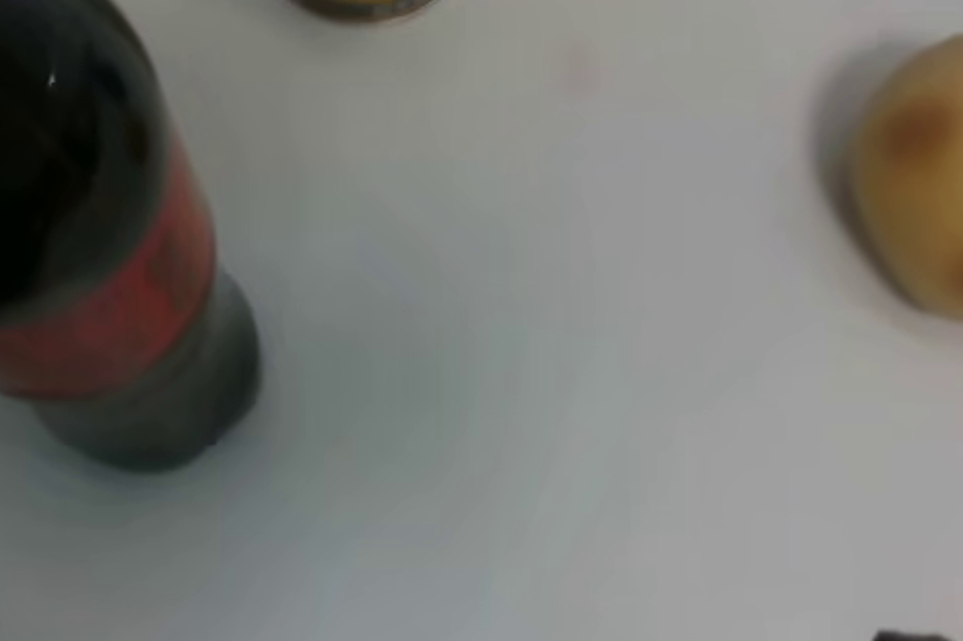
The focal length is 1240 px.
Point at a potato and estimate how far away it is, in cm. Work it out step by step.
Location: (928, 165)
Endpoints: (928, 50), (928, 308)
Span in the image = 308 - 50 = 258 px
True span ≈ 6.8 cm
Distance = focal length × true span / span in the image = 1240 × 6.8 / 258 = 32.7 cm
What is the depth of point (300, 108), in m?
0.368
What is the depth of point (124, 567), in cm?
34.0
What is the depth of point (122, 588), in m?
0.339
